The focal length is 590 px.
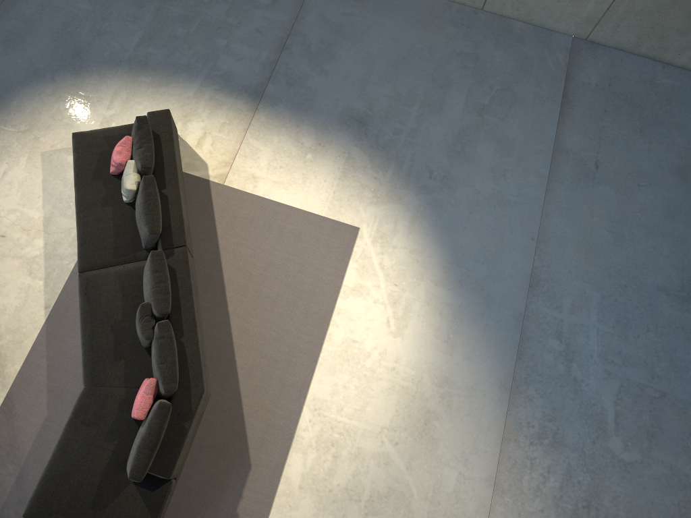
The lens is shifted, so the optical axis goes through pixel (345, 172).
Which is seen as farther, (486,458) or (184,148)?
(184,148)

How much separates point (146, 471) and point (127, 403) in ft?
2.19

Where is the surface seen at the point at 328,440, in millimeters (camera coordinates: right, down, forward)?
(-154, 2502, 5520)

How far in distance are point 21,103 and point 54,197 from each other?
50.4 inches

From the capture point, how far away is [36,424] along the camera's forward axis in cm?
539

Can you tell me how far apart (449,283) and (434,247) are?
411 millimetres

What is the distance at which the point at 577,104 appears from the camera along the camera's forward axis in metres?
7.30

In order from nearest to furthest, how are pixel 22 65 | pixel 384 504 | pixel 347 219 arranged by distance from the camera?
pixel 384 504 → pixel 347 219 → pixel 22 65

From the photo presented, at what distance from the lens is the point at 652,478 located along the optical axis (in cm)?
559

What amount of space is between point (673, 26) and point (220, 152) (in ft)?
18.3

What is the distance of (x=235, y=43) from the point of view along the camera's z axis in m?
7.31

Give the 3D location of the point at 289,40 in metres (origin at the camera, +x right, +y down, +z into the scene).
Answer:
(-0.70, -1.64, 7.38)

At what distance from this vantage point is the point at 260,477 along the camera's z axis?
5.34 meters

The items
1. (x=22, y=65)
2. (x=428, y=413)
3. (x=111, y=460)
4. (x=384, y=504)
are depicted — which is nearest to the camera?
(x=111, y=460)

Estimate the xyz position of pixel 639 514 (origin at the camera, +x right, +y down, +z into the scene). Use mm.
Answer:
(2706, 3154, 5452)

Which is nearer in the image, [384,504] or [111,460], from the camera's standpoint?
[111,460]

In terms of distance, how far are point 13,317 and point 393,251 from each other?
3828 millimetres

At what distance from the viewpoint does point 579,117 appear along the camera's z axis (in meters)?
7.23

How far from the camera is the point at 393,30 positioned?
7566 millimetres

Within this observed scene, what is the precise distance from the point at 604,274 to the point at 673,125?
226 cm

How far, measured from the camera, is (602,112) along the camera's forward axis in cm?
728

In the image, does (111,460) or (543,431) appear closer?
(111,460)

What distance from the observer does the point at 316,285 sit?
20.1 feet
